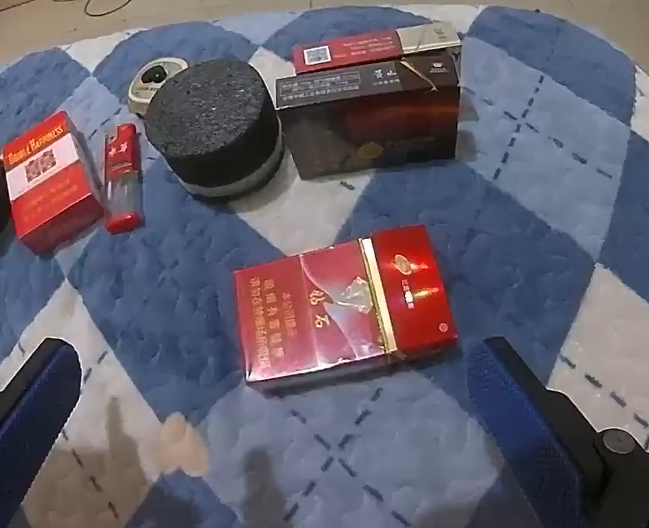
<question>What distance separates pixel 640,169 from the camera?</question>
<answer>0.236 m</answer>
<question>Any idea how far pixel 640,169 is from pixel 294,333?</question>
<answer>0.224 m</answer>
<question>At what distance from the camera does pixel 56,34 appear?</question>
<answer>1.270 m</answer>
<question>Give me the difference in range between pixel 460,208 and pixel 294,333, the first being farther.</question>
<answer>0.037 m</answer>
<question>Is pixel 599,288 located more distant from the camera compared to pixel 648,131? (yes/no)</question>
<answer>no</answer>
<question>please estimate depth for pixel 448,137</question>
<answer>0.238 m</answer>
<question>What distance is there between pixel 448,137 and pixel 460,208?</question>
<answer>0.038 m</answer>
